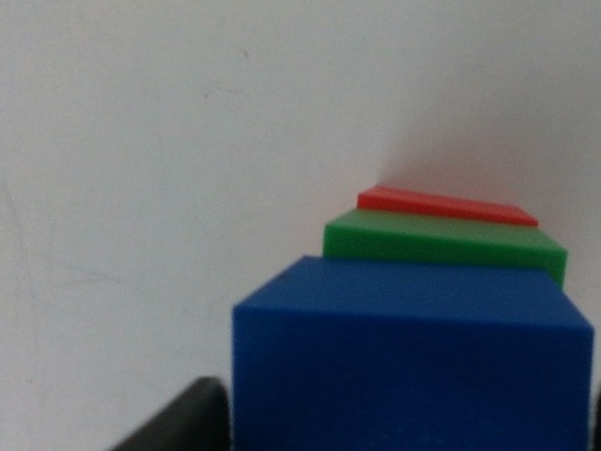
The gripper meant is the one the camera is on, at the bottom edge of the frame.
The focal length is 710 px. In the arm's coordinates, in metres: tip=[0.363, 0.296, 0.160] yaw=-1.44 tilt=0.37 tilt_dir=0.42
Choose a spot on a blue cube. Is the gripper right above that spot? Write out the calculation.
Blue cube: pixel (410, 388)
Where the gripper would land: (404, 437)
Gap right in the picture ≈ 0.002 m
Gap up in the picture ≈ 0.011 m
Picture right, in the arm's axes = (cos(yaw), sin(yaw)) = (cos(-1.44), sin(-1.44)) = (0.130, -0.991)
Picture up, in the arm's axes = (-sin(yaw), cos(yaw)) = (0.991, 0.130)
Move = gap right · picture right + gap up · picture up = 0.002 · (0.130, -0.991) + 0.011 · (0.991, 0.130) = (0.011, -0.001) m
Goal = tip + move = (0.363, 0.296) + (0.011, -0.001) = (0.374, 0.295) m
Distance to move = √(0.011² + (-0.001)²) = 0.011 m
Lined up (within 0.02 m)? 0.011 < 0.02, so yes
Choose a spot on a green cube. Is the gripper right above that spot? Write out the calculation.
Green cube: pixel (368, 234)
Where the gripper would land: (404, 437)
Gap right in the picture ≈ -0.011 m
Gap up in the picture ≈ 0.035 m
Picture right, in the arm's axes = (cos(yaw), sin(yaw)) = (cos(-1.44), sin(-1.44)) = (0.130, -0.991)
Picture up, in the arm's axes = (-sin(yaw), cos(yaw)) = (0.991, 0.130)
Move = gap right · picture right + gap up · picture up = -0.011 · (0.130, -0.991) + 0.035 · (0.991, 0.130) = (0.033, 0.015) m
Goal = tip + move = (0.363, 0.296) + (0.033, 0.015) = (0.396, 0.311) m
Distance to move = √(0.033² + 0.015²) = 0.036 m
Lined up (within 0.02 m)? 0.036 ≥ 0.02, so no
